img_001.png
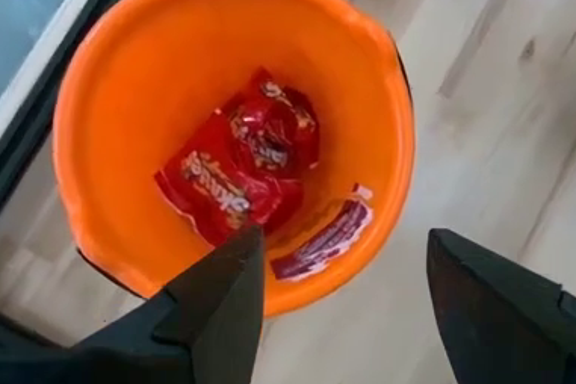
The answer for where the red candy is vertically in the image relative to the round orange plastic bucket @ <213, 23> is down.
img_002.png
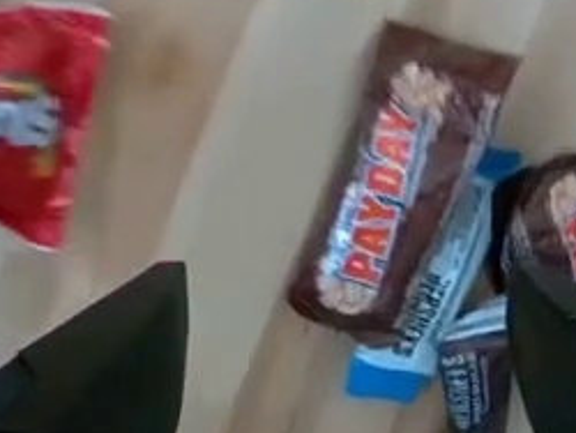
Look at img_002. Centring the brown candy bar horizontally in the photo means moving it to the left.
